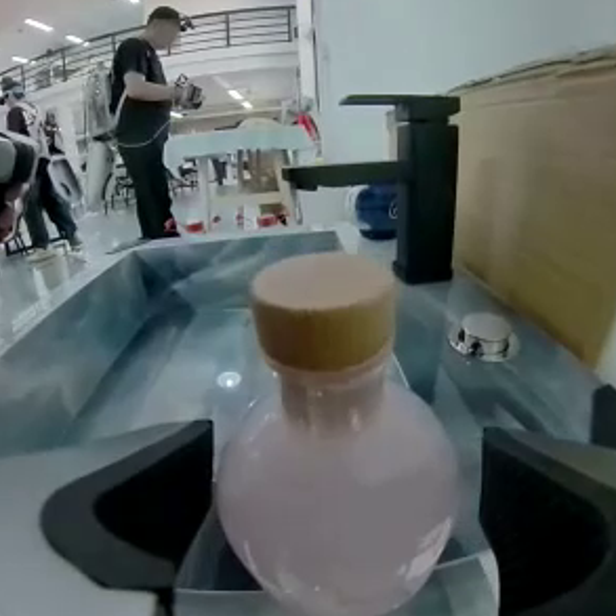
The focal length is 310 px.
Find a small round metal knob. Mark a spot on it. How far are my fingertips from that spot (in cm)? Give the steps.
Where the fingertips would meet: pixel (327, 427), depth: about 10.7 cm
Small round metal knob: pixel (480, 345), depth: about 19.8 cm
Ahead = object depth - fingertip depth = 19.8 - 10.7 = 9.1 cm
Right of the fingertips: about 9.6 cm
Down from the fingertips: about -0.9 cm
Total distance = sqrt(ahead^2 + right^2 + down^2) = sqrt(9.1^2 + 9.6^2 + (-0.9)^2) = 13.3 cm
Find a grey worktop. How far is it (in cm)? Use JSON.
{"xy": [520, 381], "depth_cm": 17.0}
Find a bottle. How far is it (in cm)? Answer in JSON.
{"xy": [335, 455], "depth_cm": 5.7}
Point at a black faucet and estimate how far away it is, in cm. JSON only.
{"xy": [402, 200], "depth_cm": 28.4}
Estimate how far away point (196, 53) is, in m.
5.239
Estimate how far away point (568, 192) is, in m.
0.203
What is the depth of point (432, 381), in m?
0.178
